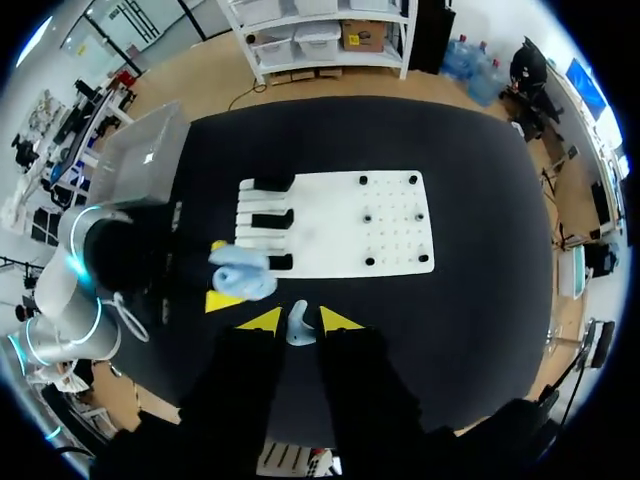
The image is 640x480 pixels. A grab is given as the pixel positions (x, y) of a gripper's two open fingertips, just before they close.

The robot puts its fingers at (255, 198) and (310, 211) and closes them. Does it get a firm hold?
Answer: No

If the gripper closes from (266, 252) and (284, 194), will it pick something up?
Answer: No

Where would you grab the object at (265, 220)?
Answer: [[249, 215], [304, 230]]

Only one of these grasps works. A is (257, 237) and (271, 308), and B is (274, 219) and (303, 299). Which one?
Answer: A

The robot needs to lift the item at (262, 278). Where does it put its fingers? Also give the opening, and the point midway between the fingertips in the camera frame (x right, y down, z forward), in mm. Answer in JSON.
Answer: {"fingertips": [[231, 240], [250, 312]], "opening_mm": 69, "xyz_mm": [-61, 39, 183]}

